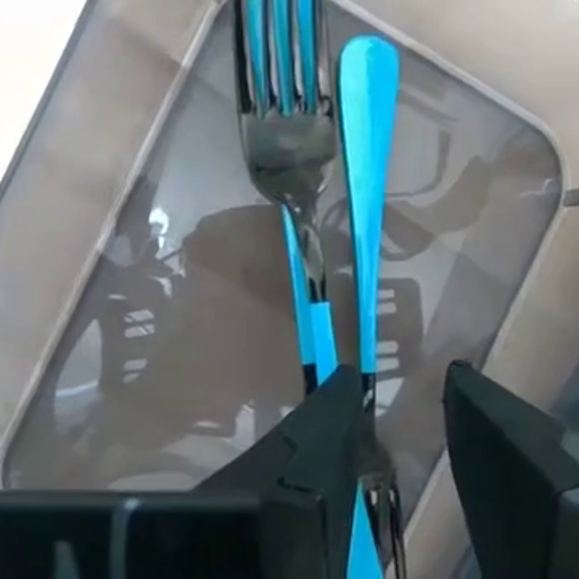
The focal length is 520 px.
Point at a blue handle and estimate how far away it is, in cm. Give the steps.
Pixel: (367, 57)
Edges: (369, 37), (369, 373)
Apparent span = 373 - 37 = 336 px
Actual span ≈ 9.4 cm
Distance from the camera = focal length × actual span / apparent span = 520 × 9.4 / 336 = 14.5 cm
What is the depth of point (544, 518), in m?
0.063
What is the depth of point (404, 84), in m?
0.158
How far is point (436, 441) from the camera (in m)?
0.171
